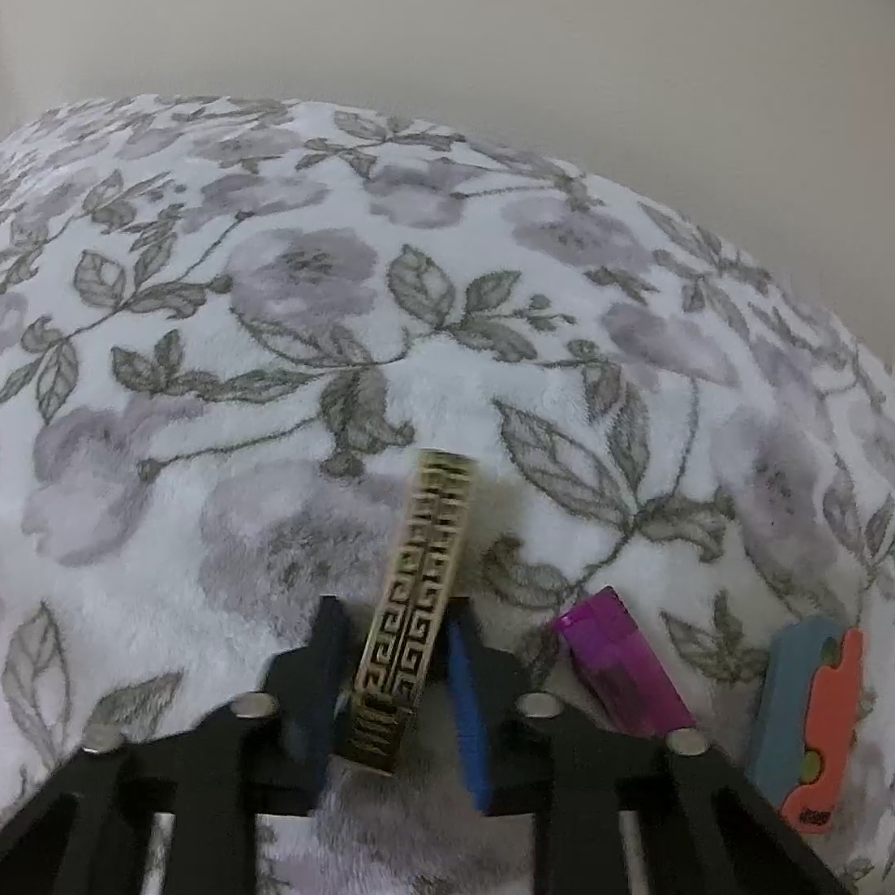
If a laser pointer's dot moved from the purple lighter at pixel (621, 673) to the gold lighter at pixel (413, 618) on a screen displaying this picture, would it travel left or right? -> left
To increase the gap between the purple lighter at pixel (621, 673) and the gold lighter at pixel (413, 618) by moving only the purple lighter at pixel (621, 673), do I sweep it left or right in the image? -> right
